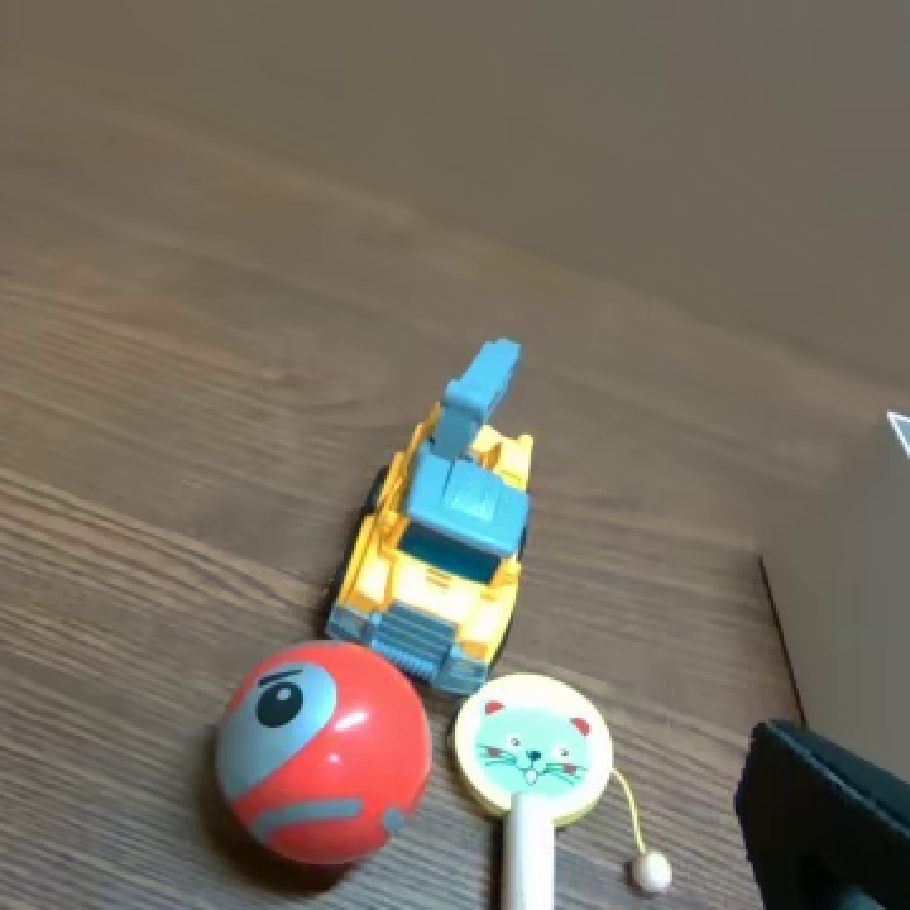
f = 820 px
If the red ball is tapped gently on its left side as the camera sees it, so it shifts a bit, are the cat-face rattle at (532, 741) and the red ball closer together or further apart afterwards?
closer together
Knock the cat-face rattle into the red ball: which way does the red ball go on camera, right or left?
left
